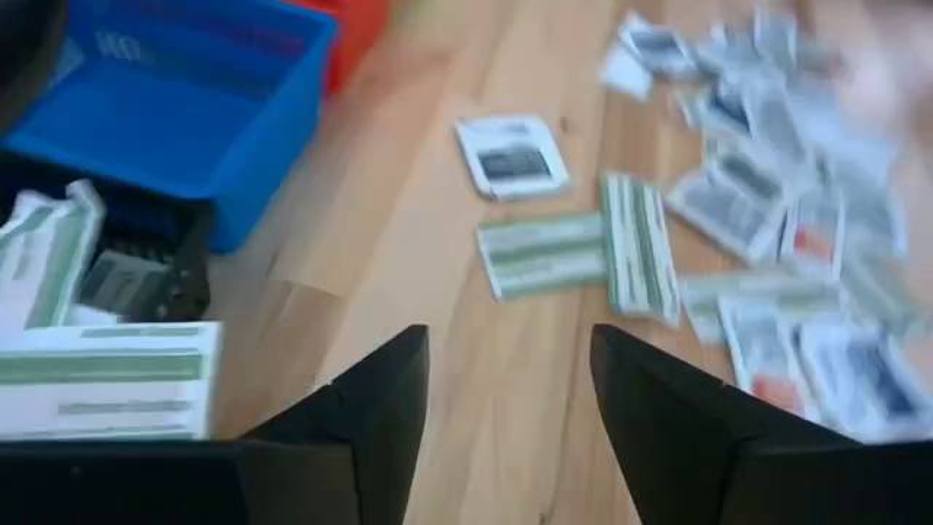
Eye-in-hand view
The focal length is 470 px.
**Does the green-and-white packet at (105, 381) appear somewhere other than right of the photo's centre?**
yes

**If a robot told to pick up whichever of the striped packet at (643, 277) or the green-and-white packet at (105, 381) is on the right grabbed the wrong one, which did it grab?**
the green-and-white packet

**Suppose the planner flips the frame vertically. Which side, right or left, holds the striped packet at (643, 277)?**
right

**With only the camera's flash as light, would the green-and-white packet at (105, 381) receive more flash light than the striped packet at (643, 277)?**
yes

